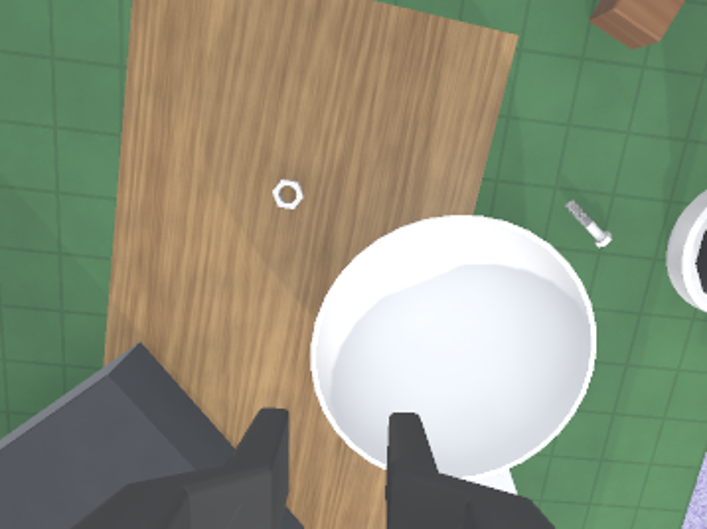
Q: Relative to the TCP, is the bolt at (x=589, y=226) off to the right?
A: Yes
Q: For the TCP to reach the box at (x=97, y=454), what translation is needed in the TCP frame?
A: Move 152 millimetres left, 100 millimetres down and 165 millimetres forward.
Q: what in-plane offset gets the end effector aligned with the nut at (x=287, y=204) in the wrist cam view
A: Jog 43 millimetres left and 41 millimetres up.
